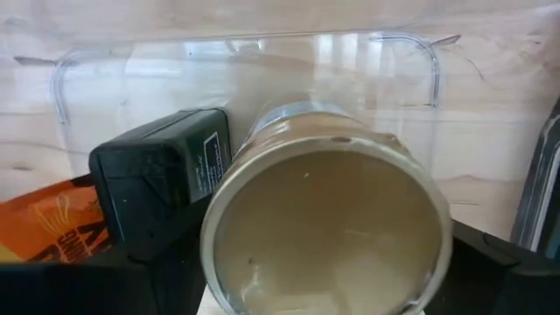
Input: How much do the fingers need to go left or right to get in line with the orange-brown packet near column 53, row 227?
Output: That's 10.5 cm left.
